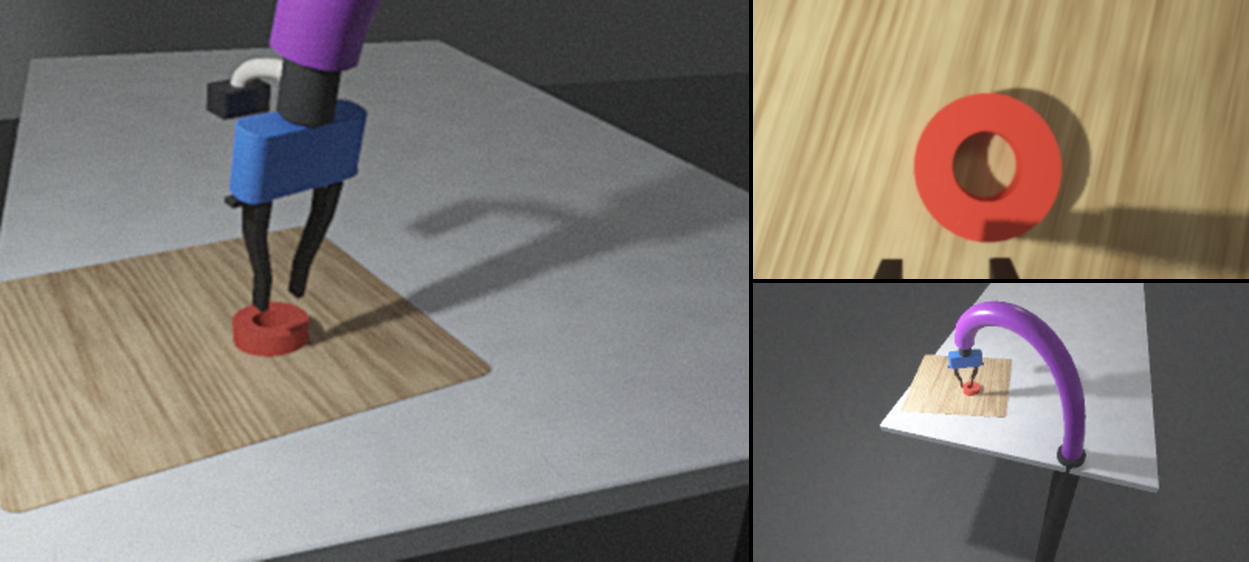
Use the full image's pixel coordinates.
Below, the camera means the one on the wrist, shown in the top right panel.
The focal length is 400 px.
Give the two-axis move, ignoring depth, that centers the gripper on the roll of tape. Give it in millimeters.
35 right, then 19 up
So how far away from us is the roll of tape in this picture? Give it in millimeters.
178
